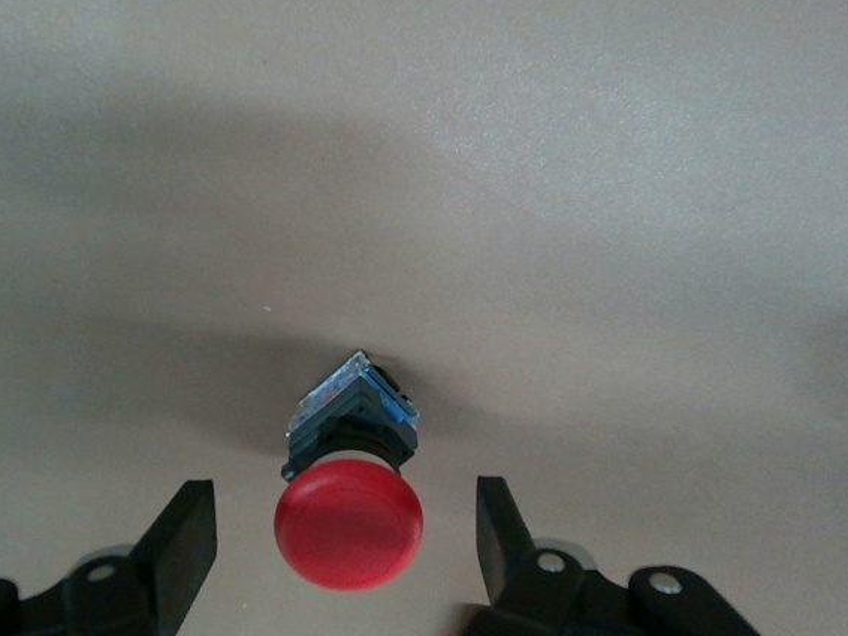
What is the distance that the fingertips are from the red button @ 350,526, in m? About 0.019 m.
